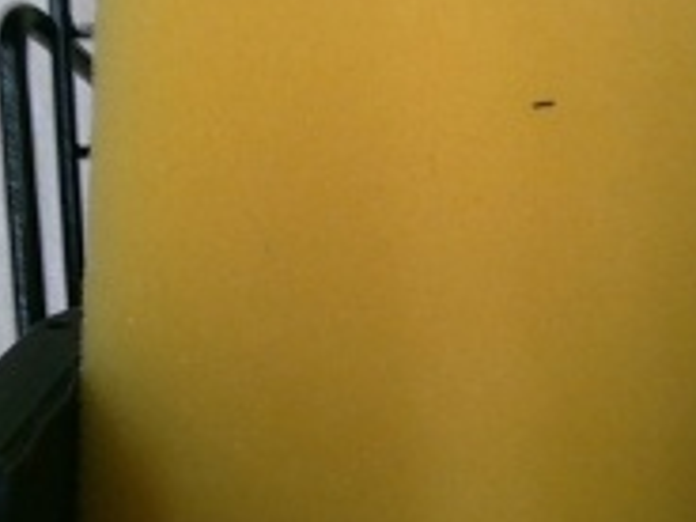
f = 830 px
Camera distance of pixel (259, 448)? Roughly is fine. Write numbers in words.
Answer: Six centimetres.
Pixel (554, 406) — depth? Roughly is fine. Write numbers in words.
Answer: Six centimetres.
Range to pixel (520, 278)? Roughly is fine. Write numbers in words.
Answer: Six centimetres.
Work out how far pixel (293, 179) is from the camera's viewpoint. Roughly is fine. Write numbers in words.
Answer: Six centimetres.
